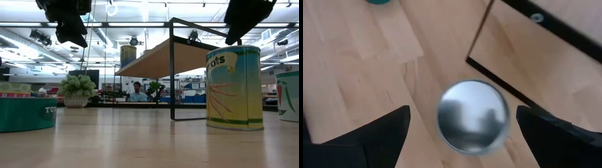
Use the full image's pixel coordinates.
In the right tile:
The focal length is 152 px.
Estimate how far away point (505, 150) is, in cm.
22.1
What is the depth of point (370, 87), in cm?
22.9
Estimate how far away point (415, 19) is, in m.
0.26
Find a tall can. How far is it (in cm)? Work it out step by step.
Location: (473, 115)
Opposite edges: (473, 80), (473, 155)
Size in the image = 155 - 80 = 75 px
Physical size ≈ 6.5 cm
Depth = focal length * physical size / size in the image = 152 * 6.5 / 75 = 13.2 cm
